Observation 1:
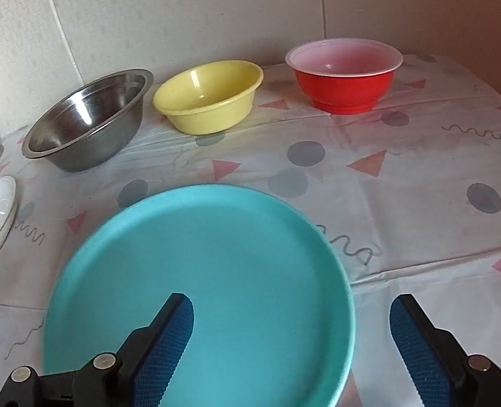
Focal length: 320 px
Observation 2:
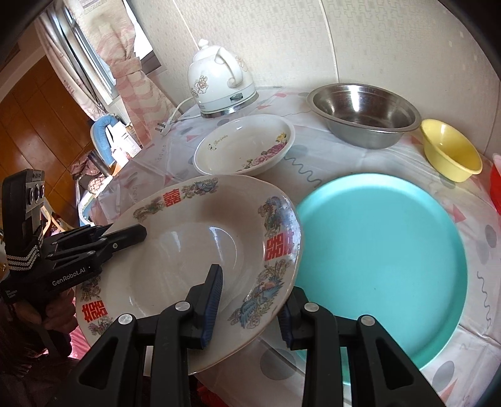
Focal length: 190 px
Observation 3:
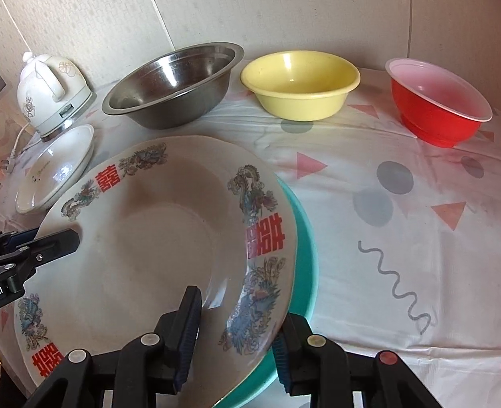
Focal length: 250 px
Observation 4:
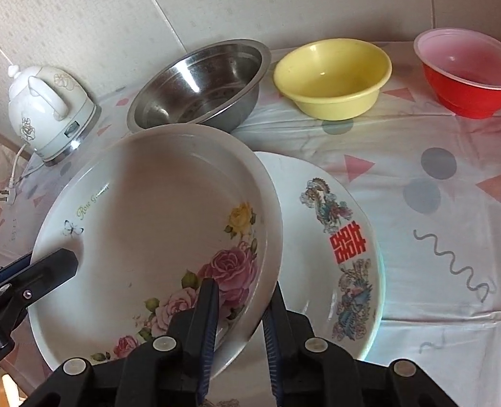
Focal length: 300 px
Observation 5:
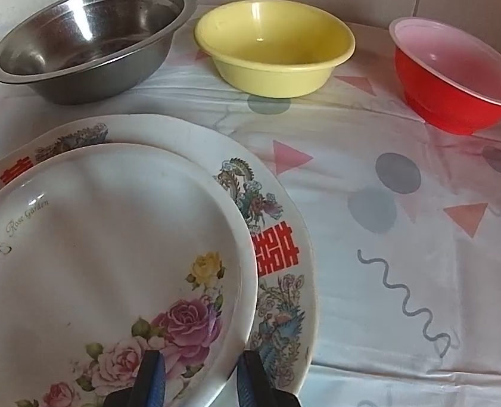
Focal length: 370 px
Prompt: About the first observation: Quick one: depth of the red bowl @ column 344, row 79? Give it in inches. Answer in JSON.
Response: {"answer_in": 9.7}

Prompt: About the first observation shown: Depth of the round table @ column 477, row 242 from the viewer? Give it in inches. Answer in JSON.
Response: {"answer_in": 6.6}

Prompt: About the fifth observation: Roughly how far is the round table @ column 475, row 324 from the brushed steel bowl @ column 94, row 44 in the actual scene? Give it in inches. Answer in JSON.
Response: {"answer_in": 14.9}

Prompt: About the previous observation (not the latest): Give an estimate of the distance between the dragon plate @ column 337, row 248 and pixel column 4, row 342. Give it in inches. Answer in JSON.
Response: {"answer_in": 7.2}

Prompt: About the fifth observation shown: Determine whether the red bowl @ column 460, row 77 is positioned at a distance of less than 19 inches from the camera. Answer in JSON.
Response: {"answer": true}

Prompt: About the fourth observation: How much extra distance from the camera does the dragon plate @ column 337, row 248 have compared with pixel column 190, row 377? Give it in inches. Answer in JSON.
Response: {"answer_in": 3.9}

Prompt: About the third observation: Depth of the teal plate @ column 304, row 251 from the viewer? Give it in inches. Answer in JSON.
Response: {"answer_in": 5.3}

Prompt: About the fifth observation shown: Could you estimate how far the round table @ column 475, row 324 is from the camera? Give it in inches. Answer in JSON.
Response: {"answer_in": 6.4}

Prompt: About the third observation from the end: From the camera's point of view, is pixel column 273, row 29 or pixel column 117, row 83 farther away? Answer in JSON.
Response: {"answer": "pixel column 273, row 29"}

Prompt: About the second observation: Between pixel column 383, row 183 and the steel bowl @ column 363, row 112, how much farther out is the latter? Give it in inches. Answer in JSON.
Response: {"answer_in": 3.1}

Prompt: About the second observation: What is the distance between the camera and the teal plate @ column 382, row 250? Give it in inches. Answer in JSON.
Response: {"answer_in": 5.5}

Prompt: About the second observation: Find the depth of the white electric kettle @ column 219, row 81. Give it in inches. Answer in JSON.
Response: {"answer_in": 13.0}

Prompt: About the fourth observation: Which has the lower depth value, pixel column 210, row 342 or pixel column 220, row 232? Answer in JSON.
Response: {"answer": "pixel column 210, row 342"}

